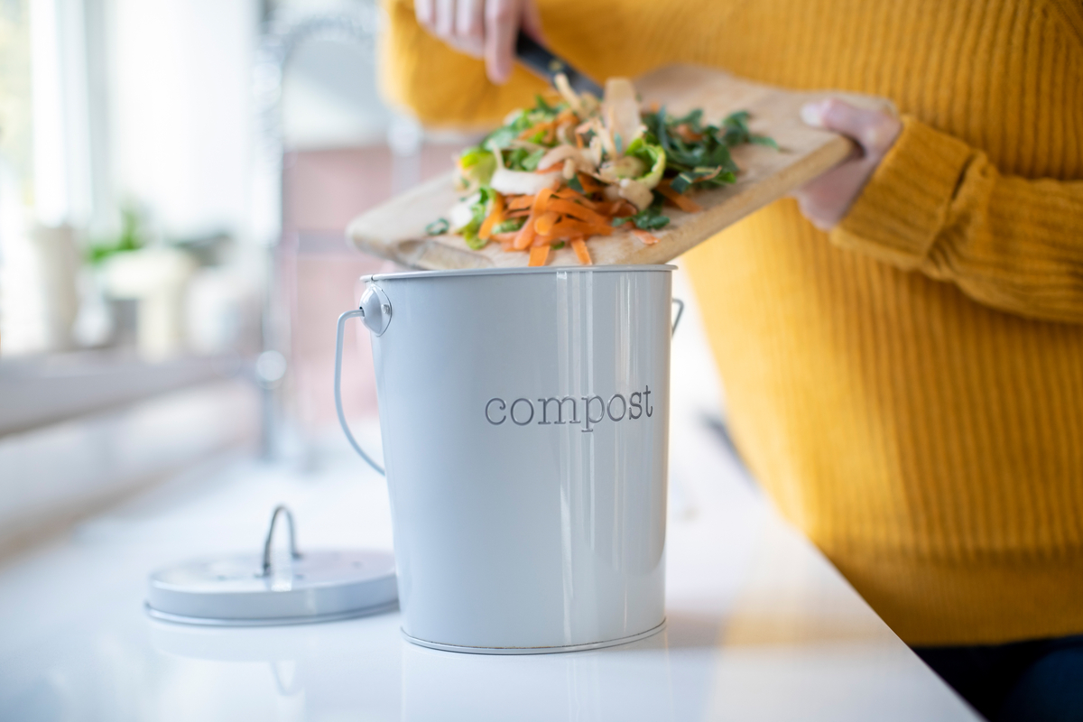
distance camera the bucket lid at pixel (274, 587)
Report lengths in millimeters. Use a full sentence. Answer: The bucket lid at pixel (274, 587) lies at roughly 829 millimeters from the camera.
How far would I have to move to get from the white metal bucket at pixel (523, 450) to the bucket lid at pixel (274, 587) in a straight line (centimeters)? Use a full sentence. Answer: The Euclidean distance from the white metal bucket at pixel (523, 450) to the bucket lid at pixel (274, 587) measures 21.9 centimeters.
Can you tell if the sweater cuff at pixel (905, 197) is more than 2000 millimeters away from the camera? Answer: No
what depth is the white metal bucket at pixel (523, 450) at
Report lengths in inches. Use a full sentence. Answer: Along the camera's viewing axis, the white metal bucket at pixel (523, 450) is 28.5 inches out.
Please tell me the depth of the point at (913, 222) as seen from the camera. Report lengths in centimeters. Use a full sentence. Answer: Seen from the camera, the point at (913, 222) lies at a depth of 92.9 centimeters.
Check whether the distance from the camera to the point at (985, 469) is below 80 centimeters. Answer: No
